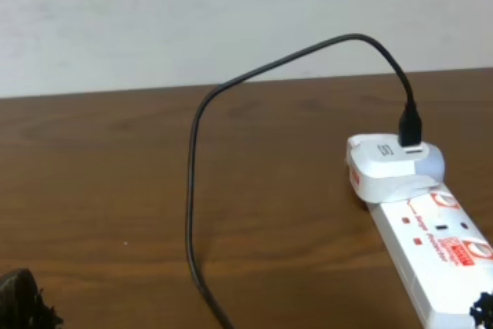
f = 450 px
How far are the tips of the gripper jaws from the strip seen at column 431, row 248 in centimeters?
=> 24.6cm.
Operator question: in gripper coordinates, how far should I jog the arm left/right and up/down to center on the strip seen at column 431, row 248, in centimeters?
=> Right by 11.8cm; down by 12.1cm.
